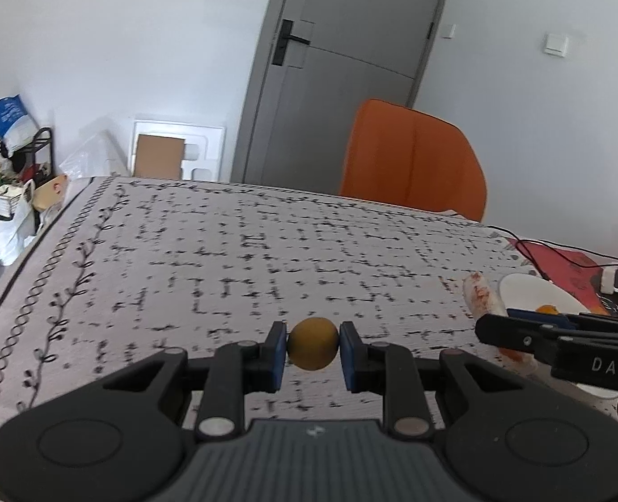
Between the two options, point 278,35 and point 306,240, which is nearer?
point 306,240

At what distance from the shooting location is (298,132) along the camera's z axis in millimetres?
1625

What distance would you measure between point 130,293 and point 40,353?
9.3 cm

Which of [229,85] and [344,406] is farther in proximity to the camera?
[229,85]

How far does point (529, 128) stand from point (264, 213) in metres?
1.100

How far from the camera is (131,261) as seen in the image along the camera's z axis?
0.269 meters

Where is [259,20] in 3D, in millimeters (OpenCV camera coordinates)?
(-239, -1079, 1275)

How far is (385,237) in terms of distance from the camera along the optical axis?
16.82 inches

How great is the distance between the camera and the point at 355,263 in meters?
0.353

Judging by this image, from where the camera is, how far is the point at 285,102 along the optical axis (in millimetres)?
1526

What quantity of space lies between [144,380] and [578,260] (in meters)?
0.940

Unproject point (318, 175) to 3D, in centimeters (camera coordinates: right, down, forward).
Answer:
(5.1, -40.8, 177.1)

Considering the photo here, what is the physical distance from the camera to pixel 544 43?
82.1 cm

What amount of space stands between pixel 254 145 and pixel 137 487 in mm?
1687

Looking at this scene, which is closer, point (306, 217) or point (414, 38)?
point (306, 217)

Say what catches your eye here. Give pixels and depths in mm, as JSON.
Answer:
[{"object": "small yellow-brown fruit", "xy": [312, 343], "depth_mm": 133}]

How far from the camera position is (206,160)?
1.576 meters

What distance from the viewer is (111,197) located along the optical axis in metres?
0.349
